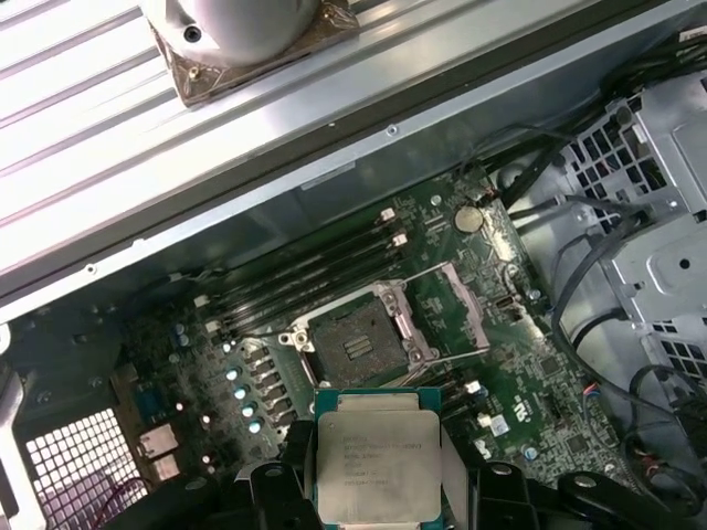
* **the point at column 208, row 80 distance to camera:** 35.5 centimetres
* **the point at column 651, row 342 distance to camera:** 33.3 centimetres
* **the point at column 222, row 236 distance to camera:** 25.4 centimetres
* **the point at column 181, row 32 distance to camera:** 33.3 centimetres
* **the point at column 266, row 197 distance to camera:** 18.2 centimetres
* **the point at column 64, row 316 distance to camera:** 23.3 centimetres
